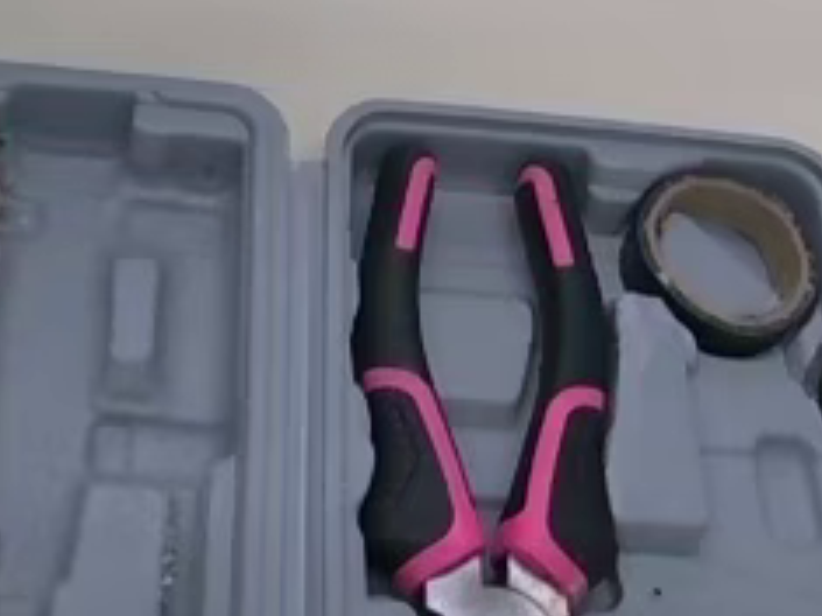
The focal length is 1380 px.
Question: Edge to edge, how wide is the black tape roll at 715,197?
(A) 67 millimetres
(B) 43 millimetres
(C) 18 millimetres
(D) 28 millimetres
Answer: (B) 43 millimetres

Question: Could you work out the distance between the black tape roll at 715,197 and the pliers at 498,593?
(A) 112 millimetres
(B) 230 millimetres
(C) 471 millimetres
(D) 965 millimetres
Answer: (A) 112 millimetres

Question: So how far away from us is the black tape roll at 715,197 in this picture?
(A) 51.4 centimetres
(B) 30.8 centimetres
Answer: (B) 30.8 centimetres

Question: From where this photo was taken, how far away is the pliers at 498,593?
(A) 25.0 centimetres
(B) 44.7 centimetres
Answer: (A) 25.0 centimetres

